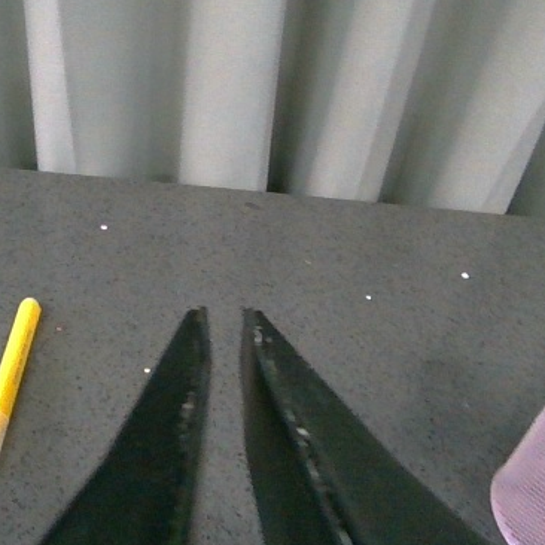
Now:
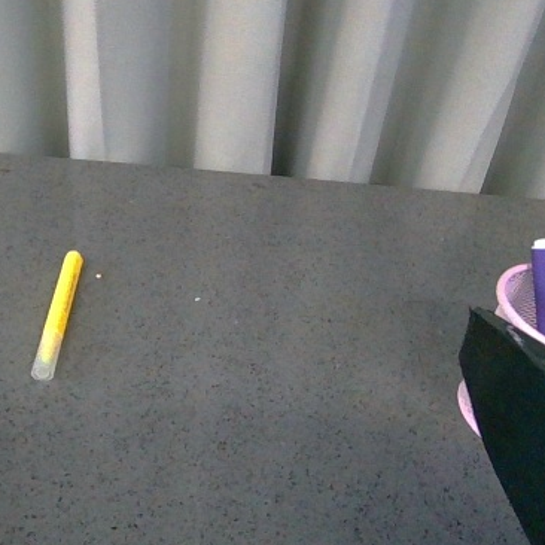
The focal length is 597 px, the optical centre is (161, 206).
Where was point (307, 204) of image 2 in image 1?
[307, 229]
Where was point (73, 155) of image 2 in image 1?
[41, 166]
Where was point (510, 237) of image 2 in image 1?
[543, 272]
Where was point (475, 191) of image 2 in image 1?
[501, 211]
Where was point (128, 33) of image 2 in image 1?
[99, 29]
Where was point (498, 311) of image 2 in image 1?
out of view
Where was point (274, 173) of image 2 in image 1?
[271, 188]
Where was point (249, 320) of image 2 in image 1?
[237, 391]
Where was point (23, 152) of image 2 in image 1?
out of view
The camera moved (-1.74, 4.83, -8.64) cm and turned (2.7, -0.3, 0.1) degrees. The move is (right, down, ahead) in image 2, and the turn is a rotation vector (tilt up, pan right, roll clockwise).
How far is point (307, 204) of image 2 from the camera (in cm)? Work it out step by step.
In image 1: (307, 229)
Lens distortion: small
With the camera's turn undone = (307, 229) rotated by (-2.7, 0.3, -0.1) degrees = (311, 257)
Parallax in y = 257 - 204 = 53 px
Pixels from centre = 257 - 206 = 51 px
Depth = (focal length * move down - pixels from centre * move ahead) / parallax = (597 * 4.83 - 51 * (-8.64)) / 53 = (2883.51 - (-440.64)) / 53 = 3324.15 / 53 = 62.7 cm
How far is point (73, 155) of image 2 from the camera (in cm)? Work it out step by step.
In image 1: (41, 166)
Lens distortion: small
With the camera's turn undone = (41, 166) rotated by (-2.7, 0.3, -0.1) degrees = (44, 194)
Parallax in y = 194 - 155 = 39 px
Pixels from centre = 194 - 206 = -12 px
Depth = (focal length * move down - pixels from centre * move ahead) / parallax = (597 * 4.83 - (-12) * (-8.64)) / 39 = (2883.51 - 103.68) / 39 = 2779.83 / 39 = 71.3 cm
